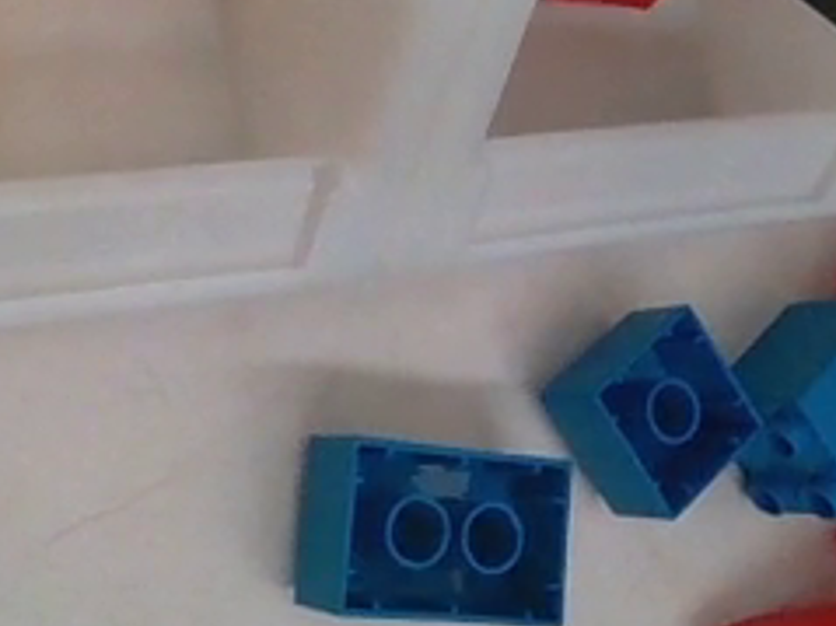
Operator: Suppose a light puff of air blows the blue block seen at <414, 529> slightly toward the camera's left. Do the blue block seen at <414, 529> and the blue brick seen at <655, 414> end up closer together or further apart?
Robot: further apart
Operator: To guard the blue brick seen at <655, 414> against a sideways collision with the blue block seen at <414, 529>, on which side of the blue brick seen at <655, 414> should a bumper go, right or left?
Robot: left
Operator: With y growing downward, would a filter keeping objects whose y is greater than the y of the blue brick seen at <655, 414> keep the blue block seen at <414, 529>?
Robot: yes
